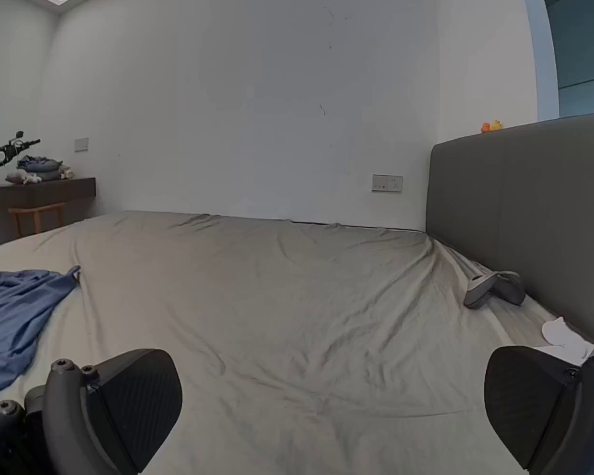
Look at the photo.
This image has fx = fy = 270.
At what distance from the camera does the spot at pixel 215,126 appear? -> Somewhere near 147 centimetres.
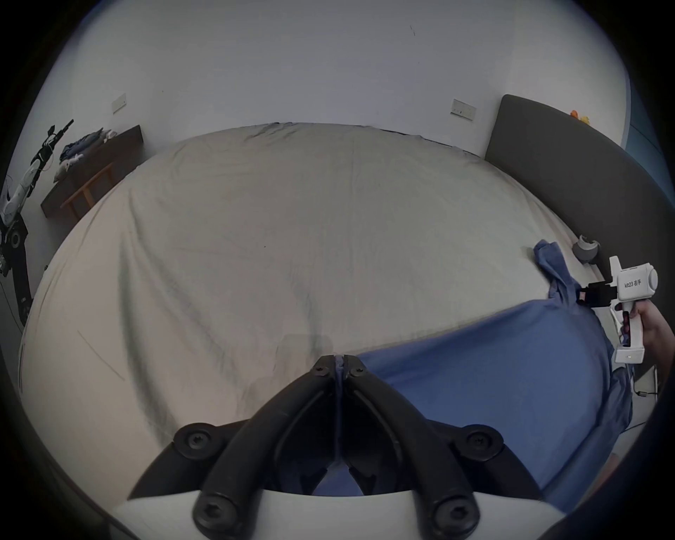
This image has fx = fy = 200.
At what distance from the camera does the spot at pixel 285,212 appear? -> Somewhere near 29 centimetres.
